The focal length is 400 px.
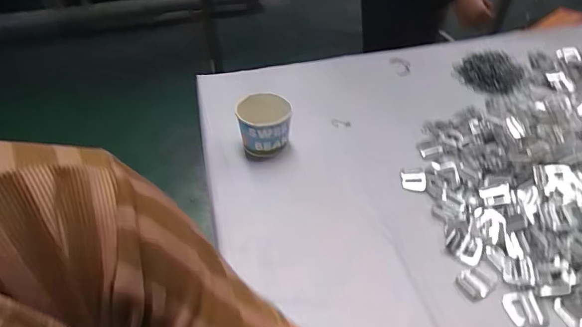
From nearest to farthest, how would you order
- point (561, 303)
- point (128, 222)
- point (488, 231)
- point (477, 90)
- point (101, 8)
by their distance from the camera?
point (128, 222) < point (561, 303) < point (488, 231) < point (477, 90) < point (101, 8)

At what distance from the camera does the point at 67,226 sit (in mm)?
177

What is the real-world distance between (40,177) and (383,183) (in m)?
0.545

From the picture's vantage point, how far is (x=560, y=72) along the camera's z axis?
2.699 feet

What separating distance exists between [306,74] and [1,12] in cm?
232.0

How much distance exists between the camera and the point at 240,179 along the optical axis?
2.532 feet

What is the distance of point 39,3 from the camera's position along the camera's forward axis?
7.329 ft

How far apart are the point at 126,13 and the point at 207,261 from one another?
2.676m

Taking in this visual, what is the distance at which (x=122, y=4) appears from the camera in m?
2.442

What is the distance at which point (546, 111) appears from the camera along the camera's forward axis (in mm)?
751

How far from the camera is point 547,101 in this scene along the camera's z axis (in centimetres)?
76.8

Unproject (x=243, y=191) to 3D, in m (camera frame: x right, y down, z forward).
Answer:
(-0.090, 0.053, 0.754)

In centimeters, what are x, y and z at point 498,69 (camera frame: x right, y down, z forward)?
(42.7, -19.5, 81.8)

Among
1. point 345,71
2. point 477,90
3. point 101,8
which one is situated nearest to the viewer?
point 477,90

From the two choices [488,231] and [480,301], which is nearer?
[480,301]

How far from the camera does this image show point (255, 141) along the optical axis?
652mm

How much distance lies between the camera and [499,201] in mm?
564

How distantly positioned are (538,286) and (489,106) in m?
0.399

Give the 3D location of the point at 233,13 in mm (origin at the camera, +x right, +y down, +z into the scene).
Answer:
(-381, -994, 2627)

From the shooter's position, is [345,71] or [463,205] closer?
[463,205]

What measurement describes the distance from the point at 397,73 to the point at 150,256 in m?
0.798

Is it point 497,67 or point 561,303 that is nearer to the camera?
point 561,303

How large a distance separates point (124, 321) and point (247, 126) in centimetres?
46.4
